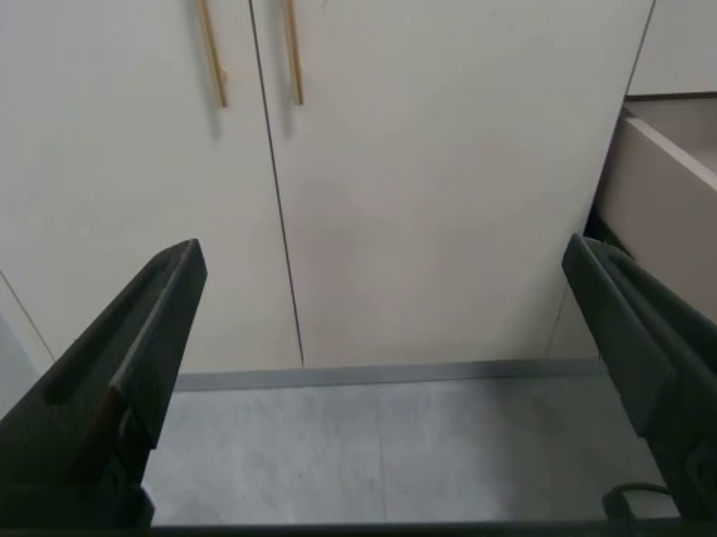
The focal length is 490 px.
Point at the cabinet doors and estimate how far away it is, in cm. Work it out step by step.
Location: (368, 178)
Opposite edges: (280, 183), (595, 183)
Span in the image = 595 - 280 = 315 px
Real span ≈ 40.4 cm
Depth = focal length × real span / span in the image = 490 × 40.4 / 315 = 62.8 cm
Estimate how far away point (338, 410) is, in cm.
89.4
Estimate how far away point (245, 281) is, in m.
0.710
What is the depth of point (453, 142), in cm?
58.6
